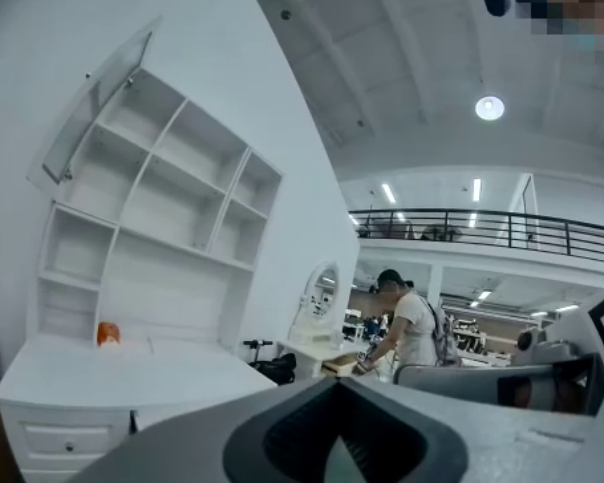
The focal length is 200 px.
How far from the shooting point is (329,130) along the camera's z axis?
5281mm

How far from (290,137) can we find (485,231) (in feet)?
13.42

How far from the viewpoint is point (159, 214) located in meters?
0.97

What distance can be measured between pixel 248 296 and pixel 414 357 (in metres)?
1.31

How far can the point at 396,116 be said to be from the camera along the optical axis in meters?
4.37

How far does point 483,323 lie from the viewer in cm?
399.3

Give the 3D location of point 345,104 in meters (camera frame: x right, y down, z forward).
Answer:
(0.950, -3.411, 4.524)

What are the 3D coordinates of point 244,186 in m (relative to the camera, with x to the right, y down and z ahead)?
(-0.379, -0.368, 1.344)

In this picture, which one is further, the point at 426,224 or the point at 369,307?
the point at 369,307

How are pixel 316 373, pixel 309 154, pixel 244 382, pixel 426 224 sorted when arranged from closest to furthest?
pixel 244 382
pixel 316 373
pixel 309 154
pixel 426 224

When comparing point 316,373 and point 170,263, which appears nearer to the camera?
point 170,263

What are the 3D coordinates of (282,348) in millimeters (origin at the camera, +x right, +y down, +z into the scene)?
(-186, 872, 1516)

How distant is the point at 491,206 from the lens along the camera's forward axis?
4427 millimetres

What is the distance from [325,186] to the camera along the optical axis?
78.62 inches

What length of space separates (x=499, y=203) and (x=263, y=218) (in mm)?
6575

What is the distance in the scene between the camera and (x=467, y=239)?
333.8 centimetres

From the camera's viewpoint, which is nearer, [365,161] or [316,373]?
[316,373]

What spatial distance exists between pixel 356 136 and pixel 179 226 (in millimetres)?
5512

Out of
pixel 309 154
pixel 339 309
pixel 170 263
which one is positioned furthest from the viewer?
pixel 339 309

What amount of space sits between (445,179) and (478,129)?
156.1 cm

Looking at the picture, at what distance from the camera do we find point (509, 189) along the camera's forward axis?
3617mm

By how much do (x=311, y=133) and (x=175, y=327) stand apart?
1.84 m

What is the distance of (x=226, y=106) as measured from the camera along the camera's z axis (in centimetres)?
119.6
